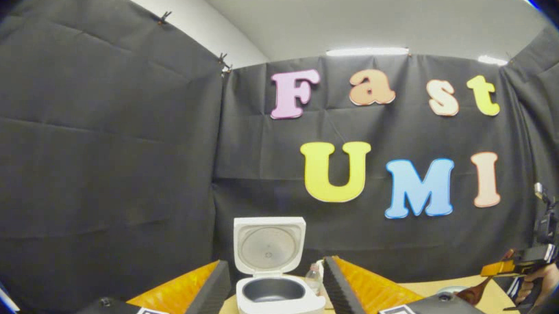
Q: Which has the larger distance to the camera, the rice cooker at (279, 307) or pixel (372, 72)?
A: Farther: pixel (372, 72)
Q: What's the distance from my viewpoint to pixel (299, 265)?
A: 1080 millimetres.
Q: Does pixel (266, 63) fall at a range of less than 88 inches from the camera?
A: yes
